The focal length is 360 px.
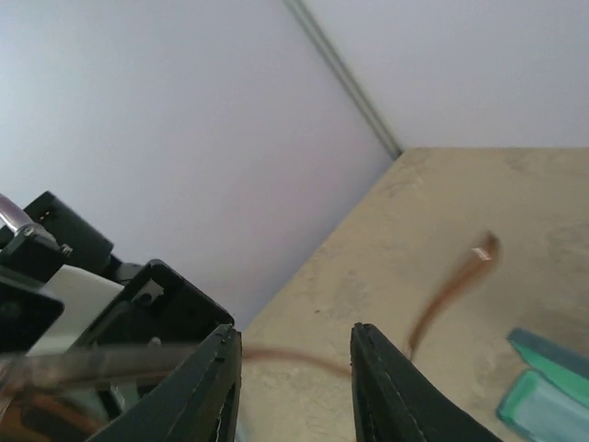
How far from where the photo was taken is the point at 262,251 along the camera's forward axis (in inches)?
33.77

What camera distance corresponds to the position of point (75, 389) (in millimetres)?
155

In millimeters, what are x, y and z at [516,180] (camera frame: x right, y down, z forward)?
(378, -65, 608)

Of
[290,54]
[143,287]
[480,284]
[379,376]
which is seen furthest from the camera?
[290,54]

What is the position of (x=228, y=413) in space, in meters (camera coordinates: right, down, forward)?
(-0.016, 0.047, 0.086)

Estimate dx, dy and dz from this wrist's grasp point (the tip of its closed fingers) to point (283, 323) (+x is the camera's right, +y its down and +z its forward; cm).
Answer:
(-2.3, 18.3, 65.1)

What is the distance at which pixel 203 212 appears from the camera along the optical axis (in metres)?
0.79

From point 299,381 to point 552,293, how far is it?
39.7 centimetres

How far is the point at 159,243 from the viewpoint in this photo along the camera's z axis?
759 millimetres

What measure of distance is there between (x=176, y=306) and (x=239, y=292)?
0.66 m

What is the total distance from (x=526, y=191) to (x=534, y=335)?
1.036 feet

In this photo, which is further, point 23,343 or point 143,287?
point 143,287

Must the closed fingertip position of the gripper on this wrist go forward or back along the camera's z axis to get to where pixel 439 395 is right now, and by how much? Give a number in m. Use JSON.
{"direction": "back", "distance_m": 0.036}

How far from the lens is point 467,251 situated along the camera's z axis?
572 millimetres

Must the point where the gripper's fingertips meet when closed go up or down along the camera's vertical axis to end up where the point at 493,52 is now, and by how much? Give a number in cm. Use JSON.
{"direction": "up", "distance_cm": 29.2}

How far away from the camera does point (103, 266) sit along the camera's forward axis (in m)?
0.25

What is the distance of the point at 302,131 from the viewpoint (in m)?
0.84

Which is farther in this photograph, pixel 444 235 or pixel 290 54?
pixel 290 54

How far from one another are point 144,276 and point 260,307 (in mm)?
711

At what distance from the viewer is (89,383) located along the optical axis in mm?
154

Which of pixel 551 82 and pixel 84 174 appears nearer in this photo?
pixel 551 82

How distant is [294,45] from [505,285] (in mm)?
638

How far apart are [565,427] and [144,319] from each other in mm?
408

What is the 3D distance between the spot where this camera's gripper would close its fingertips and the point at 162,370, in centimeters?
10.1

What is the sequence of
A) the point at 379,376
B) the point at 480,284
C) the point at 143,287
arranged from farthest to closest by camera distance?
the point at 480,284 → the point at 143,287 → the point at 379,376

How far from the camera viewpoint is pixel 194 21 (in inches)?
27.78

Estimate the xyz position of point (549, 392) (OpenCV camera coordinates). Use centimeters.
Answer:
(26.8, 18.2, 37.4)
